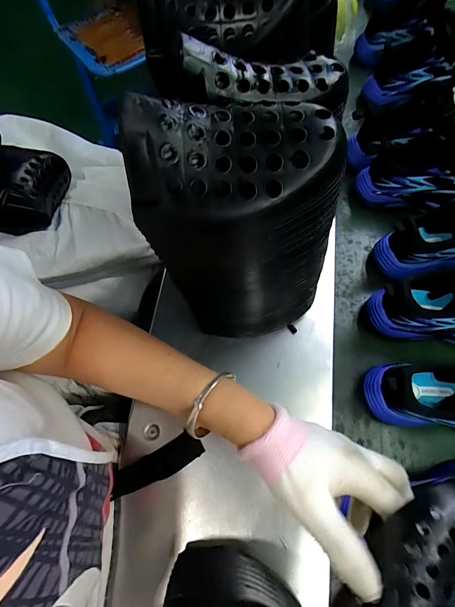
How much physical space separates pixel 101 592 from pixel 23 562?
182mm

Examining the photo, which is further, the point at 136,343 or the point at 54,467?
the point at 136,343

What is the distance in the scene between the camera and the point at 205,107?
8.53 inches

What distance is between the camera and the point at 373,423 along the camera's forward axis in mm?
426

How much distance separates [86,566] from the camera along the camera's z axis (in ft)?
0.78

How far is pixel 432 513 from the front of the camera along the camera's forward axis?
8.59 inches

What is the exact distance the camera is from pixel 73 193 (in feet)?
1.83

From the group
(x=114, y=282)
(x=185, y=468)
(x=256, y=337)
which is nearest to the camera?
(x=185, y=468)

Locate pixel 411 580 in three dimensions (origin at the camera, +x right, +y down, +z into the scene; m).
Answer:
(0.109, 0.164, 0.200)

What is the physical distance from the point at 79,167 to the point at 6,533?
0.58m

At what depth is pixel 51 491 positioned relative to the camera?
18.5 cm

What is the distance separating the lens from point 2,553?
0.546 ft

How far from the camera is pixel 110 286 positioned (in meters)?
0.56

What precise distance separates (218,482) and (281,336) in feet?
0.61

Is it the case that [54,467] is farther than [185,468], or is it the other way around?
[185,468]

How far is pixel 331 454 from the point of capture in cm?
24.3

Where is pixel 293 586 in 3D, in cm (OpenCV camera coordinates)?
(6.5, 27.8, 33.1)

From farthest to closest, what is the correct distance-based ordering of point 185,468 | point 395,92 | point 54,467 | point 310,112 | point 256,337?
point 395,92
point 256,337
point 185,468
point 310,112
point 54,467

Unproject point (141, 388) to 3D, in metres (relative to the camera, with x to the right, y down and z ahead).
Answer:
(-0.078, 0.077, 0.306)

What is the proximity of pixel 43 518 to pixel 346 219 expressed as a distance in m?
0.54

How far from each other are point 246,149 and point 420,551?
0.901ft

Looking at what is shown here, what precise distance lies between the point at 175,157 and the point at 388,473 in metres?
0.28

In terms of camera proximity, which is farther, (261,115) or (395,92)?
(395,92)
